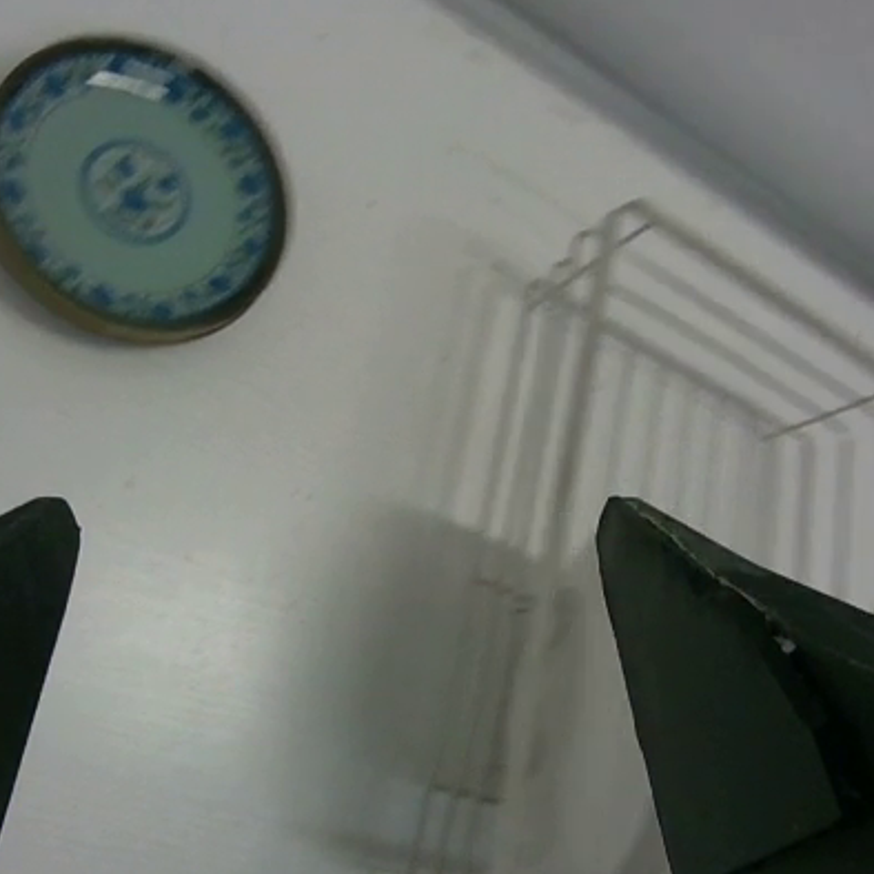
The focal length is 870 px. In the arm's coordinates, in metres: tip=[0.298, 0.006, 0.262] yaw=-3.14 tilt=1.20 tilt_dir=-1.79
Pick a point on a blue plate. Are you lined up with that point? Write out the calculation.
Blue plate: at (129, 176)
Going straight down, the gripper lands at: (51, 584)
Gap right in the picture ≈ 0.016 m
Gap up in the picture ≈ 0.191 m
Picture right, in the arm's axes = (cos(yaw), sin(yaw)) = (cos(-3.14), sin(-3.14)) = (-1.000, -0.002)
Picture up, in the arm's axes = (-sin(yaw), cos(yaw)) = (0.002, -1.000)
Move = gap right * picture right + gap up * picture up = 0.016 * (-1.000, -0.002) + 0.191 * (0.002, -1.000) = (-0.016, -0.191) m
New position = tip + move = (0.298, 0.006) + (-0.016, -0.191) = (0.282, -0.185) m
Distance to move = sqrt((-0.016)^2 + (-0.191)^2) = 0.192 m
Lined up (within 0.02 m)? 0.192 >= 0.02, so no
